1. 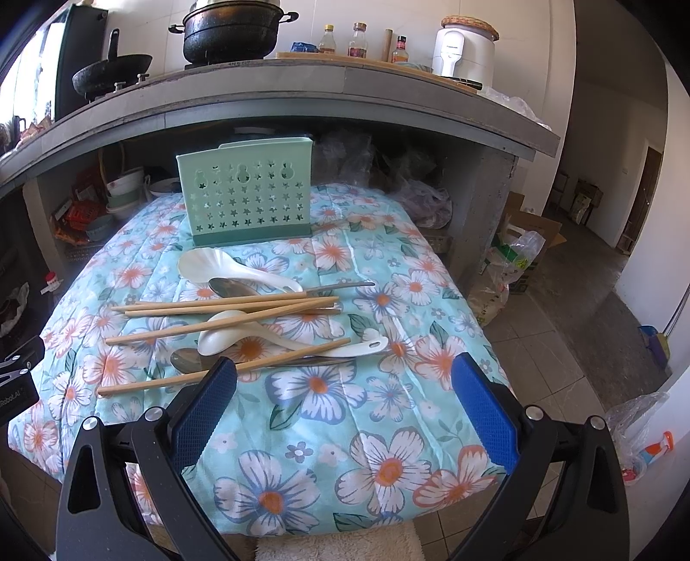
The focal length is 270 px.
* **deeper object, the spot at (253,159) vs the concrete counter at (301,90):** concrete counter at (301,90)
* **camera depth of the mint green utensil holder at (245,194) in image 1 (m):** 0.326
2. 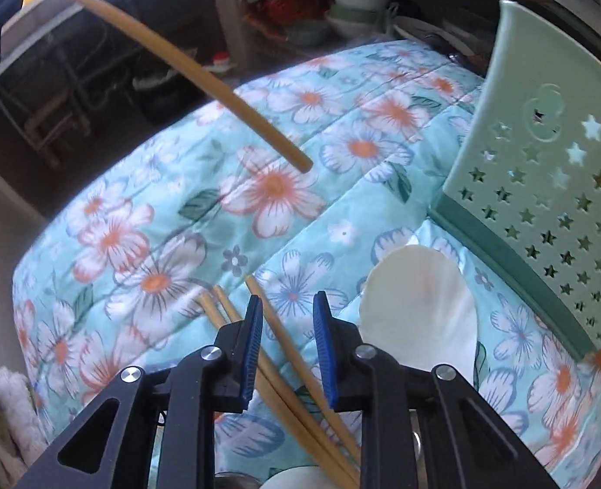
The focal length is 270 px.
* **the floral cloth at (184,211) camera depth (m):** 0.161
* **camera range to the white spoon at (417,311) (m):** 0.129
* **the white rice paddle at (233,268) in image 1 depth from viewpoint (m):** 0.300
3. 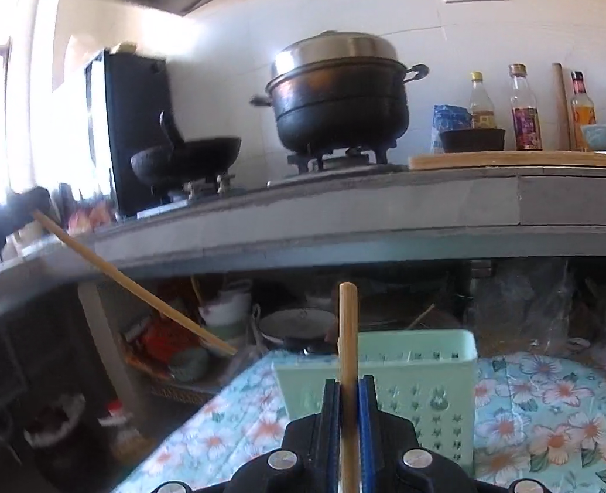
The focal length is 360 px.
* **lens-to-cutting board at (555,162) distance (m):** 0.346
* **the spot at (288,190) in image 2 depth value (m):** 0.169
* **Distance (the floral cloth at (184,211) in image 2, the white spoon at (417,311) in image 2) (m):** 0.151
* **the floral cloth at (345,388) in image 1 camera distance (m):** 0.203
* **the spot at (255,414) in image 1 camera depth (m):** 0.172
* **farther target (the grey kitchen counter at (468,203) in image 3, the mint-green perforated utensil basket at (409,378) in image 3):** grey kitchen counter
